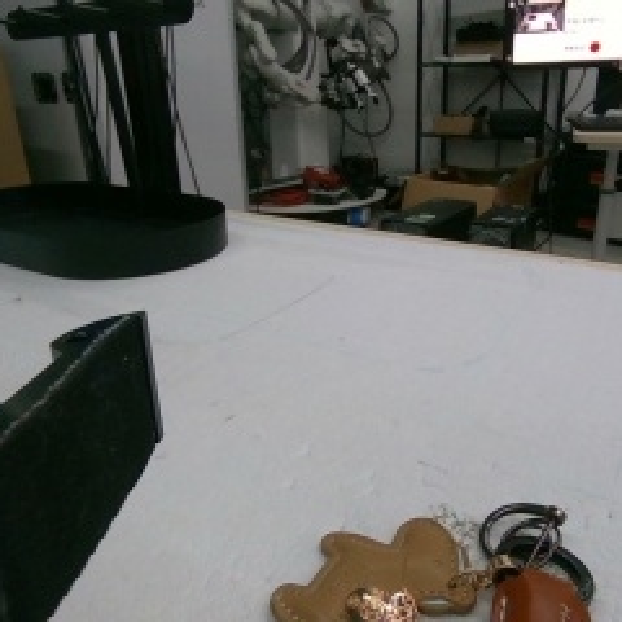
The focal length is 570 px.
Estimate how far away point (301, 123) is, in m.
3.062
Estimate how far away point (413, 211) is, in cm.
187.4
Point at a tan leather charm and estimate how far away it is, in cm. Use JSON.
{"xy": [535, 597], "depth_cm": 14.1}
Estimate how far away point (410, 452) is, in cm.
21.6
